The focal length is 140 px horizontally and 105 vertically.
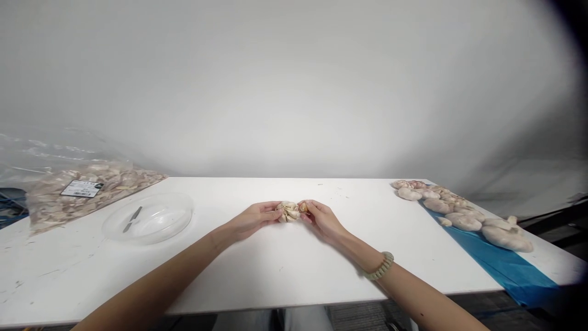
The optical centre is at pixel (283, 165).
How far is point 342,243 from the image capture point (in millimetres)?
264

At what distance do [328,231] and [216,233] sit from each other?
0.205m

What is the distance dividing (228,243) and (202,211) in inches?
6.38

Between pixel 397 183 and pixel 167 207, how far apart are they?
0.735 metres

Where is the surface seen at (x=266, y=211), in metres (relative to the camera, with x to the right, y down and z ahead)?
(-0.038, 0.140, 0.333)

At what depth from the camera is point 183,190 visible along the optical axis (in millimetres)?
452

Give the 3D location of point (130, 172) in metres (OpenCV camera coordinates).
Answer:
(-0.438, 0.027, 0.418)

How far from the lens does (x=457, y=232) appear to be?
1.179 ft

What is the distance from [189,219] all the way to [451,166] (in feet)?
5.613

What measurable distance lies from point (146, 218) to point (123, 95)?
65.7cm

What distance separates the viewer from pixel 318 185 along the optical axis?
514mm

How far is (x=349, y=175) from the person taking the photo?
0.820 meters

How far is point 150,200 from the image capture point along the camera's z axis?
402 millimetres

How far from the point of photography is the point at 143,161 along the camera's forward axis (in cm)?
56.3

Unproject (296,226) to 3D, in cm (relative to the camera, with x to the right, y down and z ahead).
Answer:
(3.4, 19.6, 34.6)

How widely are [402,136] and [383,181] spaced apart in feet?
2.086

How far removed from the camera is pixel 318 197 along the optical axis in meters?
0.455

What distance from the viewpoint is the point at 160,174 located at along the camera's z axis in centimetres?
49.5
